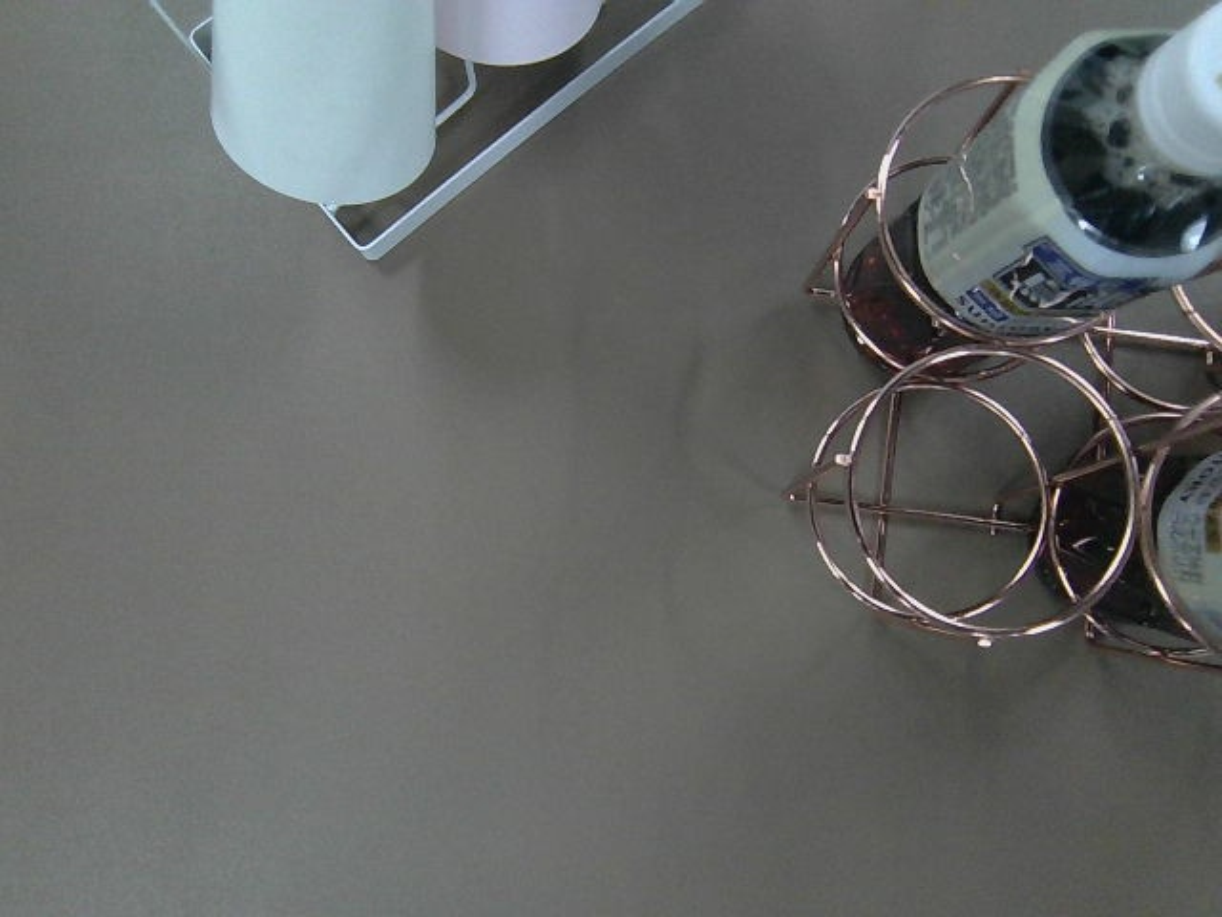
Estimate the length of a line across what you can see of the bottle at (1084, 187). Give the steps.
True size ≈ 5.8 cm
Edge pixels: (1038, 74), (1130, 299)
Size in pixels = sqrt((1130 - 1038)^2 + (299 - 74)^2) = 243 px
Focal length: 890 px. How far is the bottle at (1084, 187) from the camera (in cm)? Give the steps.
Depth = focal length * true size / size in pixels = 890 * 5.8 / 243 = 21.2 cm
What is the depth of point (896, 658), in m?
0.364
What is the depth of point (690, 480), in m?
0.374
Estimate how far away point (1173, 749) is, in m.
0.358
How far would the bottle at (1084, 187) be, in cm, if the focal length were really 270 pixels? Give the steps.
Depth = focal length * true size / size in pixels = 270 * 5.8 / 243 = 6.4 cm
